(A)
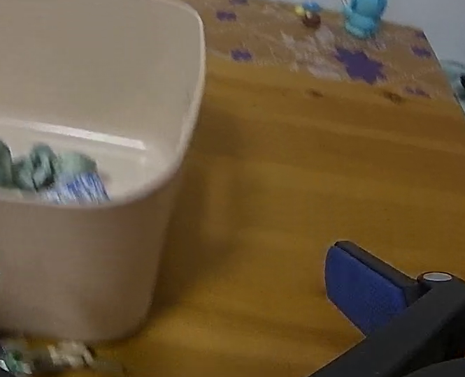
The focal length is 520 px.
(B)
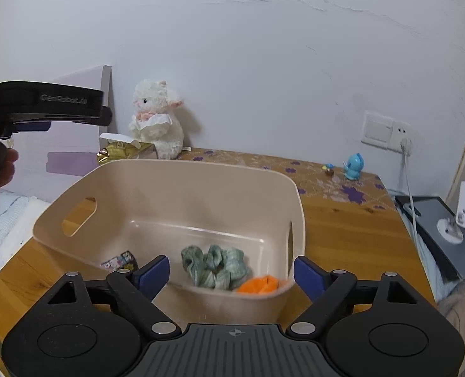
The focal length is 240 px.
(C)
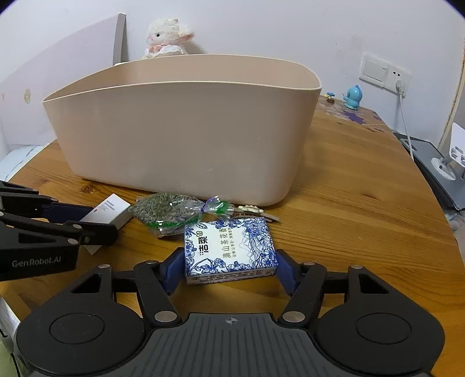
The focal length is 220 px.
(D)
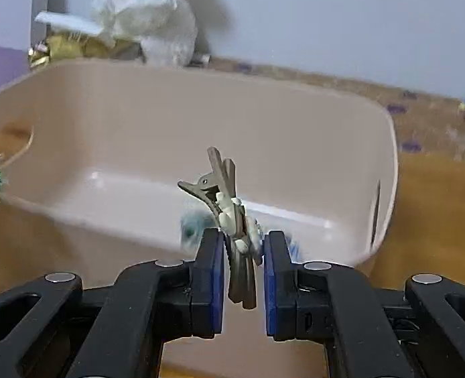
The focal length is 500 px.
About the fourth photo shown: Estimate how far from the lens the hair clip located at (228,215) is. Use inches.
Roughly 5.5 in from the viewpoint.

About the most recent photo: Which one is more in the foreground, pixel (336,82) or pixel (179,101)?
Pixel (179,101) is the nearer one.

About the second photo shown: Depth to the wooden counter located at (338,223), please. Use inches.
Roughly 16.0 in.

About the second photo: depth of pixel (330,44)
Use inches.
It's about 18.9 in away.

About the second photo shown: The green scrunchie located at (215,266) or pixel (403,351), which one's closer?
Pixel (403,351), I think.

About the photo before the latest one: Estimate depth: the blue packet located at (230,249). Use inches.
Depth: 5.3 in.

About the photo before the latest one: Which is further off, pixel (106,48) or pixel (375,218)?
Pixel (106,48), I'd say.

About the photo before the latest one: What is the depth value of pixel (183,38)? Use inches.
Estimated at 18.2 in.

